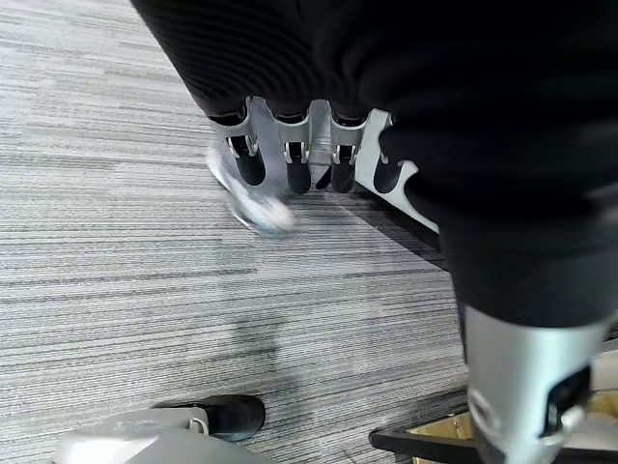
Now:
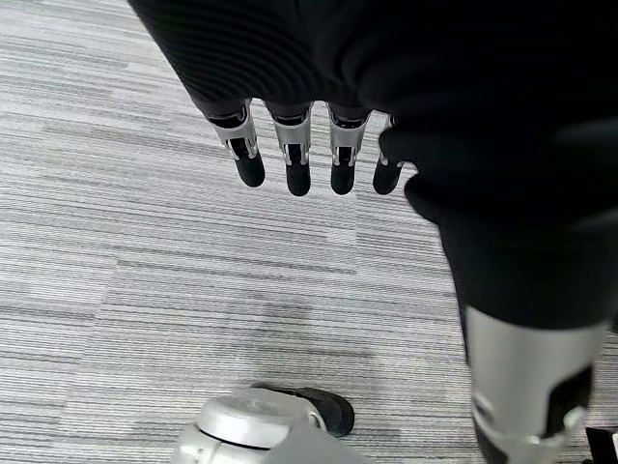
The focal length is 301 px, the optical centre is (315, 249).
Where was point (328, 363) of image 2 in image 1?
[234, 366]
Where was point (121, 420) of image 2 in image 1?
out of view
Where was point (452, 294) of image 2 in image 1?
[351, 274]
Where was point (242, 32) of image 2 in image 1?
on the gripper
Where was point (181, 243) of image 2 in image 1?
[46, 268]
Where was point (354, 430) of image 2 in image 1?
[267, 425]
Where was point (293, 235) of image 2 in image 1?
[183, 241]
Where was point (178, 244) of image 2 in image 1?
[42, 270]
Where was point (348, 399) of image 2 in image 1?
[257, 397]
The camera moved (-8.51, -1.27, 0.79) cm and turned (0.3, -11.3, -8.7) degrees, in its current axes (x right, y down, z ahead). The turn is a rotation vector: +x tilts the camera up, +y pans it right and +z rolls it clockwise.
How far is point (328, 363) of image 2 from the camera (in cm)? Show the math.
In image 1: (234, 366)
Lens distortion: small
With the camera's turn undone = (234, 366) rotated by (-0.3, 11.3, 8.7) degrees = (279, 355)
Shift in x = 279 − 328 = -49 px
Pixels from centre = 279 − 315 = -36 px
Depth = (focal length × move right − pixels from centre × move ahead) / shift = (301 × (-8.51) − (-36) × 0.79) / (-49) = (-2561.51 − (-28.44)) / (-49) = -2533.07 / (-49) = 51.7 cm
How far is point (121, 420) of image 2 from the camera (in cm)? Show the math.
In image 1: out of view, so can't triangulate
Depth by eye ≈ 43.9 cm
